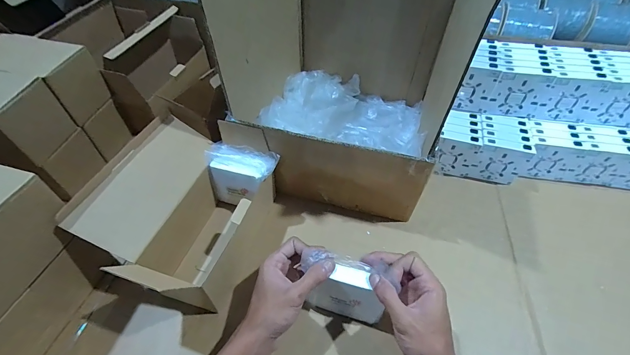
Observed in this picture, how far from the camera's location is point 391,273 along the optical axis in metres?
0.353

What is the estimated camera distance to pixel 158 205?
1.547ft

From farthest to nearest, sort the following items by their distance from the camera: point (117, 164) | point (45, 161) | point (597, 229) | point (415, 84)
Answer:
point (415, 84)
point (597, 229)
point (45, 161)
point (117, 164)

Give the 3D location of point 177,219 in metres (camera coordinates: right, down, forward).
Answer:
(-0.187, 0.058, 0.415)

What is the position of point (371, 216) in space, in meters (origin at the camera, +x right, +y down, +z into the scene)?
(0.096, 0.066, 0.517)

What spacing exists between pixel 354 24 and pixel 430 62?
16.7 cm

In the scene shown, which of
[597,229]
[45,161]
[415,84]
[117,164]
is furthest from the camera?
[415,84]

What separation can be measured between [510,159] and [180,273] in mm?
571

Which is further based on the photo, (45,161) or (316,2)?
(316,2)

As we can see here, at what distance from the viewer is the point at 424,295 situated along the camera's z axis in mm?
337

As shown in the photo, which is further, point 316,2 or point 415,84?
point 415,84

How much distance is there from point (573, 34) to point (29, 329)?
3017mm

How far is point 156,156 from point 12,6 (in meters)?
0.363

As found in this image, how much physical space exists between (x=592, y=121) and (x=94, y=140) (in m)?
0.895

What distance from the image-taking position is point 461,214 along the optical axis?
0.524 meters

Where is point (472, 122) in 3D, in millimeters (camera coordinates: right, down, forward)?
(287, -100, 556)

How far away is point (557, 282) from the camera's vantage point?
1.477ft

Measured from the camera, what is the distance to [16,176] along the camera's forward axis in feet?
0.994

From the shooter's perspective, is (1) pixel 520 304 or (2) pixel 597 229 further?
(2) pixel 597 229

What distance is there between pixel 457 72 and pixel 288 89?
0.315 meters

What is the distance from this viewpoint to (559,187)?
57.8 centimetres

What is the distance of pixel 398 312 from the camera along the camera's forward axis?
0.318 metres

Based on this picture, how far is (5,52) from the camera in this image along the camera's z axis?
45.8 centimetres
